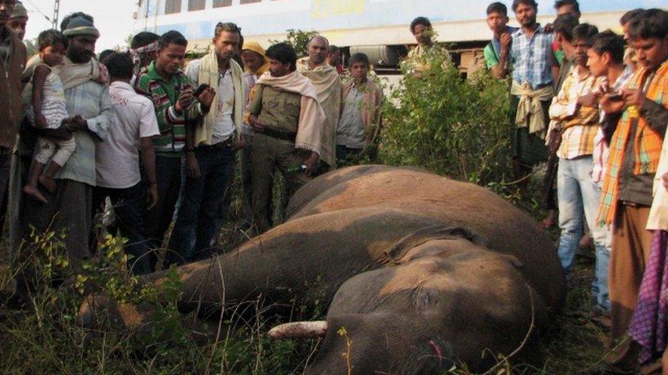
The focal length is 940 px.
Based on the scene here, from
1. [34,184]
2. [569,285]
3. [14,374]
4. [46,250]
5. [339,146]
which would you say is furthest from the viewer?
[339,146]

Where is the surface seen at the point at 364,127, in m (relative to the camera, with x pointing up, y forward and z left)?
(0.64, 9.96, -0.32)

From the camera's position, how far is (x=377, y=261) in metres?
5.45

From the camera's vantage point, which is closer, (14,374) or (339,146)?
(14,374)

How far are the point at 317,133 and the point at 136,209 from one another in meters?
2.32

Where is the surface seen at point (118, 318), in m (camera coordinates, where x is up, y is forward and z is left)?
(-0.73, 5.21, 1.20)

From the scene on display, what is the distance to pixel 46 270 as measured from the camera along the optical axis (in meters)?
4.97

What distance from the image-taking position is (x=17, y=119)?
568cm

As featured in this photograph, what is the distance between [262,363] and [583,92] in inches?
134

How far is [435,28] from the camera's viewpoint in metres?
19.1

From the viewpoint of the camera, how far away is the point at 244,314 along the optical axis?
5.48m

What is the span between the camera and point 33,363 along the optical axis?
13.9 feet

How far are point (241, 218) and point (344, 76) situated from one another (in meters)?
2.74

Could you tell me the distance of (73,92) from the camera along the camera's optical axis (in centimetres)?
616

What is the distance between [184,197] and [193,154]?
1.29 feet

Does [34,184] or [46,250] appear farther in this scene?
[34,184]

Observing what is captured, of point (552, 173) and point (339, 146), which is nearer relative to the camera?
point (552, 173)

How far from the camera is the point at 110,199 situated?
6.65 metres

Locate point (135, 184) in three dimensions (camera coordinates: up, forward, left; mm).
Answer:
(20, 6576, 1389)

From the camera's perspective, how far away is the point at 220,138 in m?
7.56

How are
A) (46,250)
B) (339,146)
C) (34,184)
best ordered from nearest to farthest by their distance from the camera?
1. (46,250)
2. (34,184)
3. (339,146)

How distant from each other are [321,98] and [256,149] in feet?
3.84

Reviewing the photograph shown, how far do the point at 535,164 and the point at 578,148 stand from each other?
8.56 feet
